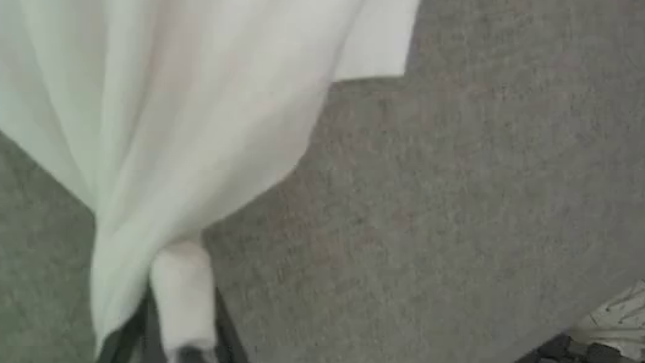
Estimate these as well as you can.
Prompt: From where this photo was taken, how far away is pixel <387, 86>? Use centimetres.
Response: 14.8 centimetres.

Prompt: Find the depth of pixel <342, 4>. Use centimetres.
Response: 12.3 centimetres.

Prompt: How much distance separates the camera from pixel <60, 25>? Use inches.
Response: 3.8 inches.

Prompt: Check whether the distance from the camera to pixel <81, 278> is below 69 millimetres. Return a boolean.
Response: False

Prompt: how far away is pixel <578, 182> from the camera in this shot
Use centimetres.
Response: 19.4 centimetres.

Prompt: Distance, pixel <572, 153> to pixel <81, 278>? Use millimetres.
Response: 146 millimetres.

